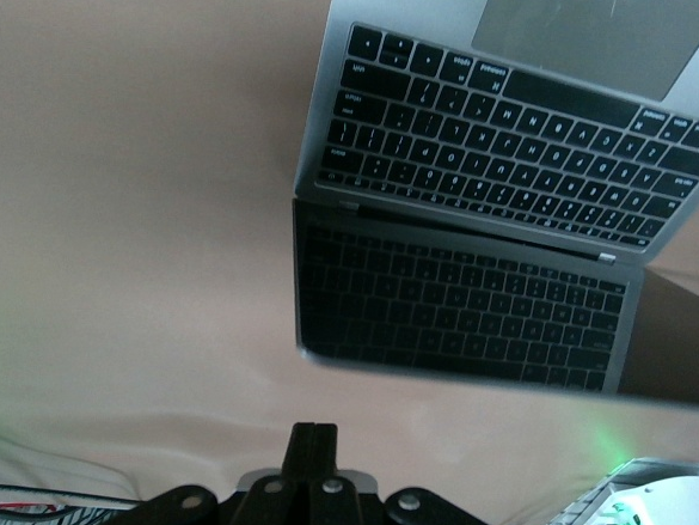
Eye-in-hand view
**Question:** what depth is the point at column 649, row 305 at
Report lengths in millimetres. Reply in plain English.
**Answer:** Looking through the camera, the point at column 649, row 305 is about 377 millimetres away.

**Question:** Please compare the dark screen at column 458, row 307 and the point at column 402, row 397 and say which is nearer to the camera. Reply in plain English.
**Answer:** Between the point at column 402, row 397 and the dark screen at column 458, row 307, the nearer to the camera turns out to be the dark screen at column 458, row 307.

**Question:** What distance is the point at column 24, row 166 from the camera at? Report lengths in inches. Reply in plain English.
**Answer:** The z-distance from the camera to the point at column 24, row 166 is 12.0 inches.

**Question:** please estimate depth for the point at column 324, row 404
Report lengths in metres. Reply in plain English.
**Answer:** The estimated depth of the point at column 324, row 404 from the camera is 0.488 metres.

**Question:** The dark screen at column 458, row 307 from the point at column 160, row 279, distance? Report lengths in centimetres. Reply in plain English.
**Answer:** The actual distance between the dark screen at column 458, row 307 and the point at column 160, row 279 is close to 23.4 centimetres.

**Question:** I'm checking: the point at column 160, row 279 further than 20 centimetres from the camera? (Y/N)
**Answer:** Y

